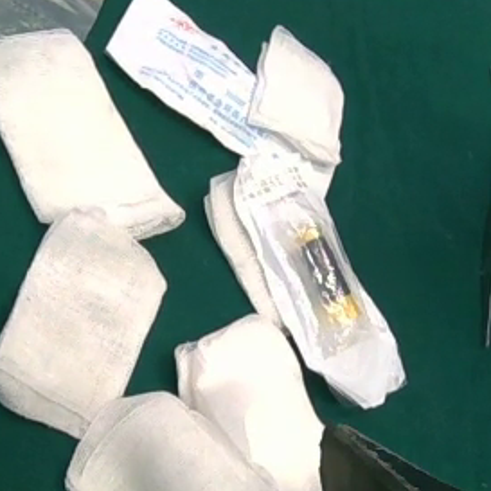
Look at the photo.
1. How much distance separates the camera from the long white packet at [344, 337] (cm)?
28.7
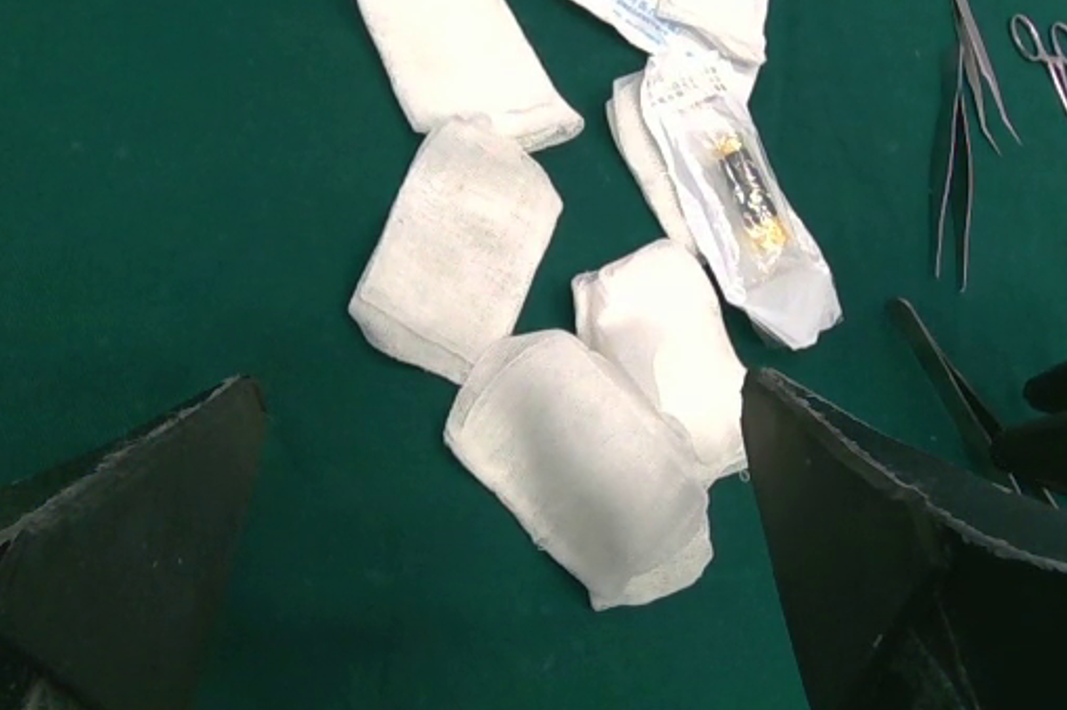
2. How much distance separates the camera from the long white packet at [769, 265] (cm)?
28.7
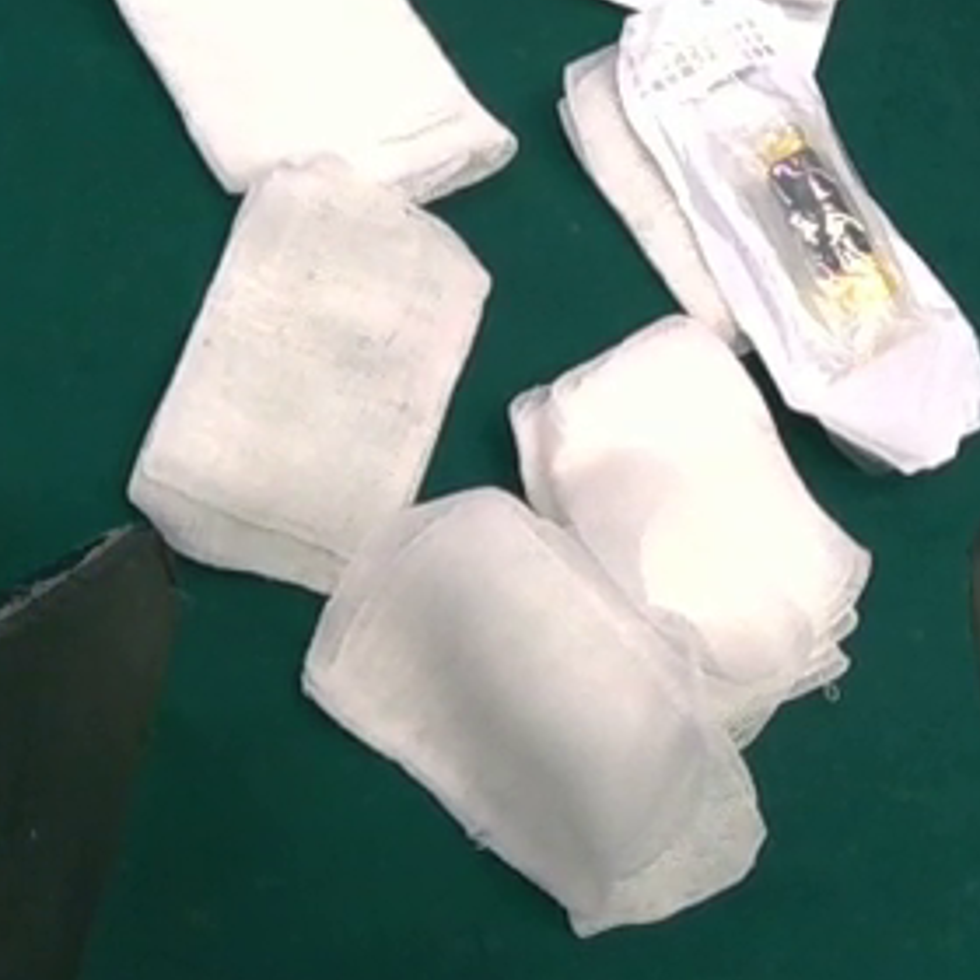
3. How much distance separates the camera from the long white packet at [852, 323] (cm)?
29.0
